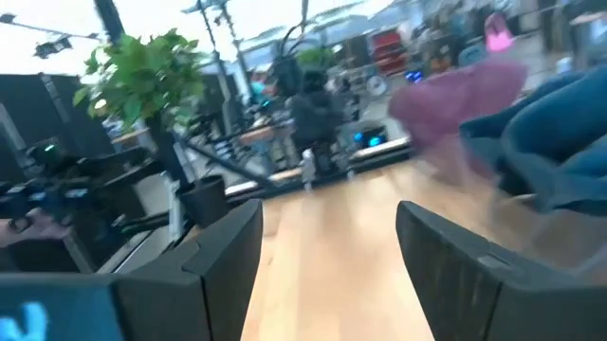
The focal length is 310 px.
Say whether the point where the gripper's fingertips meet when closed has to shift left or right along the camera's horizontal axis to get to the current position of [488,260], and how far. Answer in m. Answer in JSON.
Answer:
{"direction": "right", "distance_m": 0.028}

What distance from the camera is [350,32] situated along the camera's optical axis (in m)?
4.81

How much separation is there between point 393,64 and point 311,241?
5062 millimetres

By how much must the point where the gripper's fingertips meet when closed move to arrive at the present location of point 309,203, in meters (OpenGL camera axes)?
(0.003, -0.054, -0.567)

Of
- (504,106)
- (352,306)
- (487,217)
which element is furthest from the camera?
(504,106)

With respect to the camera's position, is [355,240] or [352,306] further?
[355,240]

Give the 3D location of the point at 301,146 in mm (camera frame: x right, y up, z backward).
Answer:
(-5, 56, -746)

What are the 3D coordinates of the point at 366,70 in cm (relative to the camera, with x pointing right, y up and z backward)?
(102.3, 160.8, -499.5)

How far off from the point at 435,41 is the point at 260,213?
5655 millimetres

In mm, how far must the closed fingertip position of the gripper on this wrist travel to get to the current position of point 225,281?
49

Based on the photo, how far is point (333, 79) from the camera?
60.7 centimetres

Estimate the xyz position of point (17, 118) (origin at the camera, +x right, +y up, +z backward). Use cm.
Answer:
(-196.4, 35.0, -210.3)

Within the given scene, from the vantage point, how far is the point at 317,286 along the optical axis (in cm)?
40.9

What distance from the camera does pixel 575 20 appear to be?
3762 mm

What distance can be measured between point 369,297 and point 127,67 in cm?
56.2

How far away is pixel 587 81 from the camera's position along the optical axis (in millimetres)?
251

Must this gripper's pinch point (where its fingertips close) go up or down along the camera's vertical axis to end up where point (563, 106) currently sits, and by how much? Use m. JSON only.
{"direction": "up", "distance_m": 0.072}

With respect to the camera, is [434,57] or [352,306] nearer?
[352,306]

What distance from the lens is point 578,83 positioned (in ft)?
0.82

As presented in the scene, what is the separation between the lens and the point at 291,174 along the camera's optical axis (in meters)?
0.90

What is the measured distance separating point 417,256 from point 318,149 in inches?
25.85

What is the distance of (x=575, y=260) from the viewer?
260mm

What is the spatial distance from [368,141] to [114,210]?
90.63 inches

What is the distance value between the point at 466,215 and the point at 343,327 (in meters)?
0.26

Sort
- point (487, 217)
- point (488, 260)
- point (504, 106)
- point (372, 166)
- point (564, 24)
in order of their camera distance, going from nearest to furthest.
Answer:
point (488, 260) → point (487, 217) → point (504, 106) → point (372, 166) → point (564, 24)

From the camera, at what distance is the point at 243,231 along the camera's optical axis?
81 millimetres

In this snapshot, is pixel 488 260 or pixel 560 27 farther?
pixel 560 27
